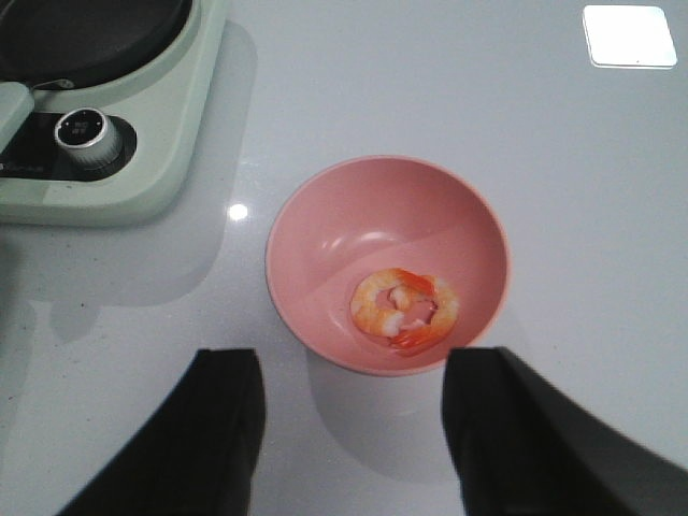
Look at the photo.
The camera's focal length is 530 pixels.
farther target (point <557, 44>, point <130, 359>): point <557, 44>
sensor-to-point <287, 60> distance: 446 millimeters
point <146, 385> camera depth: 323 millimeters
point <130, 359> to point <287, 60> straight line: 268 millimeters
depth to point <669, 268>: 348 millimeters
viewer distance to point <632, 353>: 323 millimeters
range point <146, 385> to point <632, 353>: 295 millimeters
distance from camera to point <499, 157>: 394 millimeters
